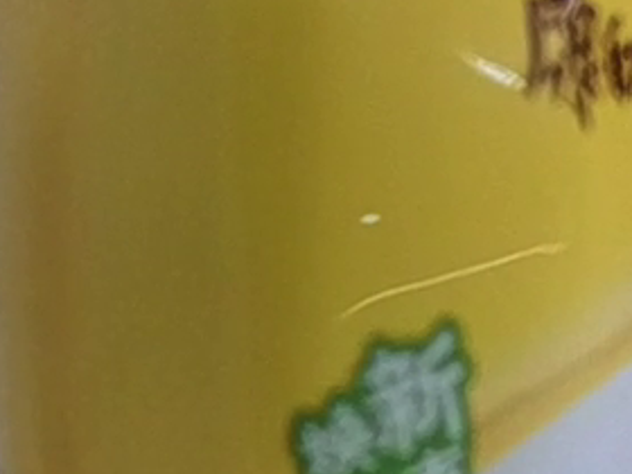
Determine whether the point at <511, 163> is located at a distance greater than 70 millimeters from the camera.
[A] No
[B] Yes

[A] No

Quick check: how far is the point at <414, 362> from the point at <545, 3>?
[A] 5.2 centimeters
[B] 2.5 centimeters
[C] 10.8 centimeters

[B] 2.5 centimeters

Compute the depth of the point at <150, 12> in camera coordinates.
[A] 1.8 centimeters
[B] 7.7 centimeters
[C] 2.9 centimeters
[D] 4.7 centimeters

[D] 4.7 centimeters

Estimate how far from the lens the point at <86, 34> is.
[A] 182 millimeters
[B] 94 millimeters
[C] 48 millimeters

[C] 48 millimeters

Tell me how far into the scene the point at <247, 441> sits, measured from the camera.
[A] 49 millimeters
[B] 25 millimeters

[A] 49 millimeters

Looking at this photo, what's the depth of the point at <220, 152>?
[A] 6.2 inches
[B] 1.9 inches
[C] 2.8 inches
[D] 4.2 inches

[B] 1.9 inches

